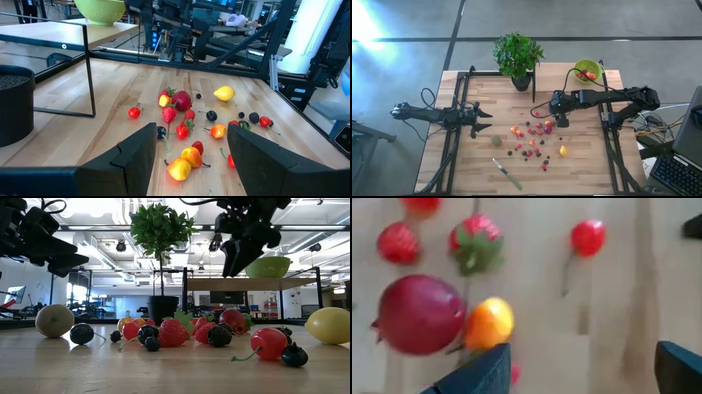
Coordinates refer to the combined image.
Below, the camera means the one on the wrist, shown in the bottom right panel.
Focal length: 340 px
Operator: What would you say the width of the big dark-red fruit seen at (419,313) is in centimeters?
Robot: 4.8
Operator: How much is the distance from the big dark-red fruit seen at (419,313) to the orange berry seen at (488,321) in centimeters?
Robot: 3.9
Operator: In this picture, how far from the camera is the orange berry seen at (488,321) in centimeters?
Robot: 19.9
